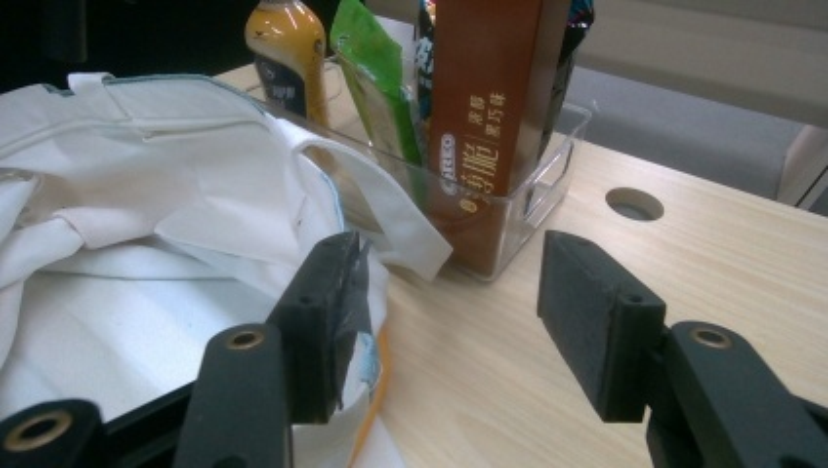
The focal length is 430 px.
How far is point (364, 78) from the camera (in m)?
0.269
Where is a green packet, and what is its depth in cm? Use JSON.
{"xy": [370, 53], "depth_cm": 25.9}
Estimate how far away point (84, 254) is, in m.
0.298
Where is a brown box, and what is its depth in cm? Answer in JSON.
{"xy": [498, 38], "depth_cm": 20.1}
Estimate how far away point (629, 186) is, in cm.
40.3
